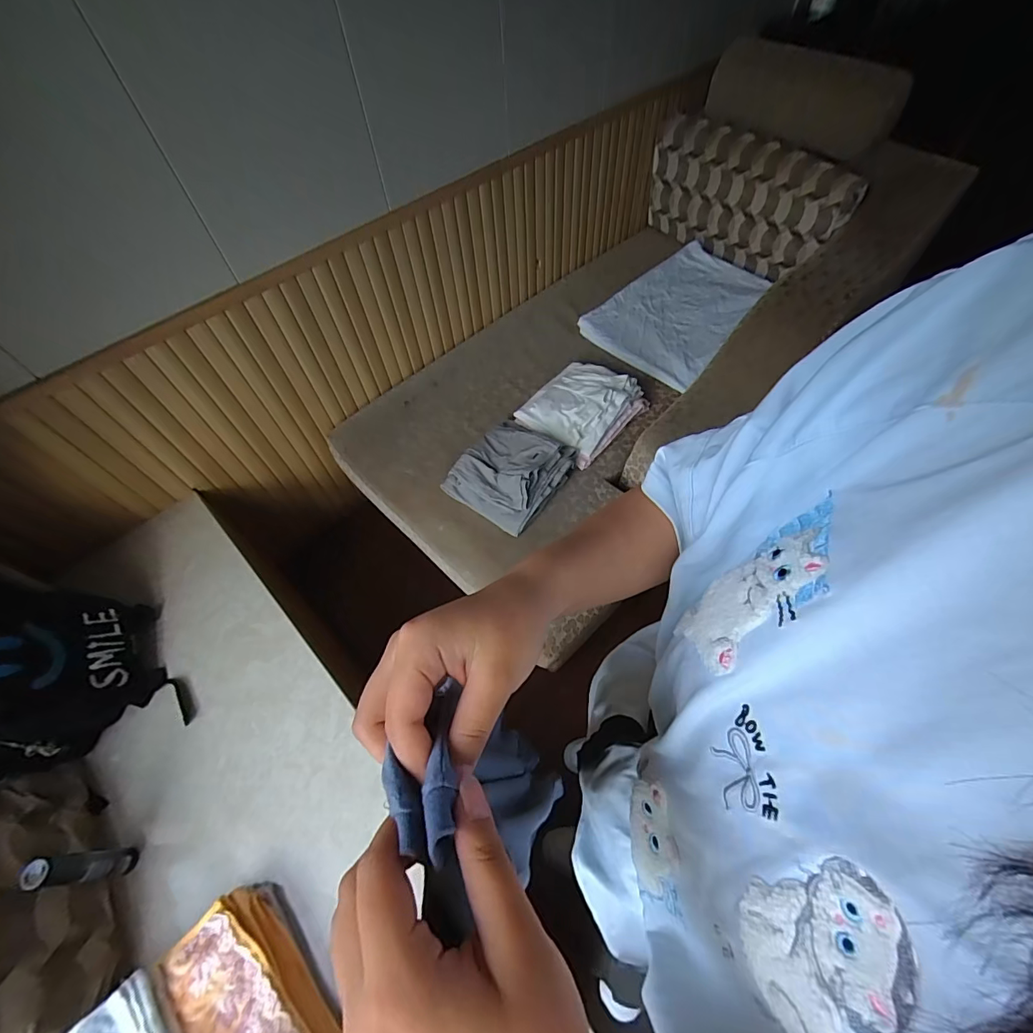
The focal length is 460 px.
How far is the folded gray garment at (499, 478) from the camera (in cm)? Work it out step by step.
Edges: (547, 435), (490, 522)
True size ~ 27.0 cm
Size in pixels = sqrt((547 - 490)**2 + (522 - 435)**2) = 104 px
Depth = focal length * true size / size in pixels = 460 * 27.0 / 104 = 119.4 cm
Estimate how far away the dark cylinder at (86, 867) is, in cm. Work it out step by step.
Edges: (17, 878), (139, 857)
True size ~ 19.0 cm
Size in pixels = sqrt((139 - 17)**2 + (878 - 857)**2) = 124 px
Depth = focal length * true size / size in pixels = 460 * 19.0 / 124 = 70.5 cm
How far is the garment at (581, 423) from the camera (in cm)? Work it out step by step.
Edges: (513, 418), (648, 404)
True size ~ 38.7 cm
Size in pixels = sqrt((648 - 513)**2 + (418 - 404)**2) = 136 px
Depth = focal length * true size / size in pixels = 460 * 38.7 / 136 = 130.9 cm
